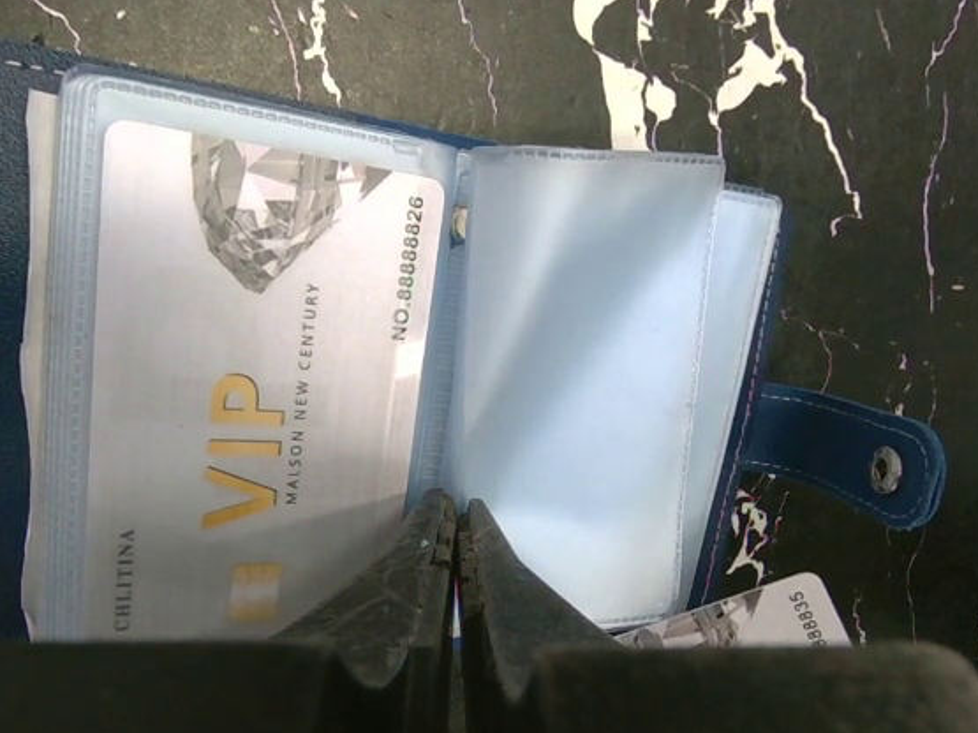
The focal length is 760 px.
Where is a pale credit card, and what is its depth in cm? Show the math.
Pixel: (268, 244)
Edges: (92, 378), (416, 398)
Size in pixels = √((416 − 92)² + (398 − 378)²) = 325 px
Actual size ≈ 5.6 cm
Distance = focal length × actual size / size in pixels = 760 × 5.6 / 325 = 13.1 cm
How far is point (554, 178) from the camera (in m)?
0.135
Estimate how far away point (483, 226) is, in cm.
13.8
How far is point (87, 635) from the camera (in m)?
0.134
